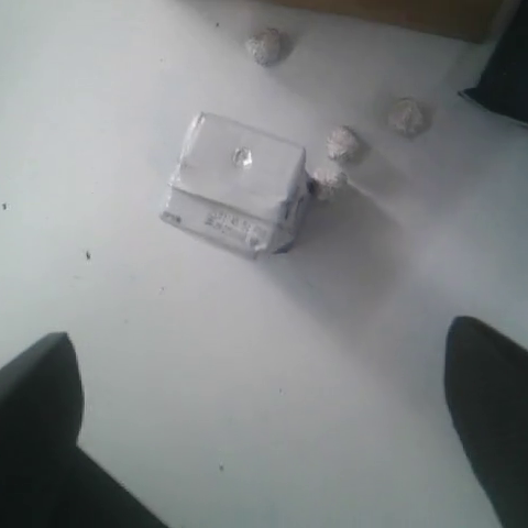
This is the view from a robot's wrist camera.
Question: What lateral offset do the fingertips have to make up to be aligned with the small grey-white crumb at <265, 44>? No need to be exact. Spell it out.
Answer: right one centimetre

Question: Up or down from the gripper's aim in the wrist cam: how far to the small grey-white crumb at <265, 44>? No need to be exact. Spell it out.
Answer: up seven centimetres

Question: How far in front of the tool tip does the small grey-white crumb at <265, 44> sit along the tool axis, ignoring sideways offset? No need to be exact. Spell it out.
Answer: twenty-three centimetres

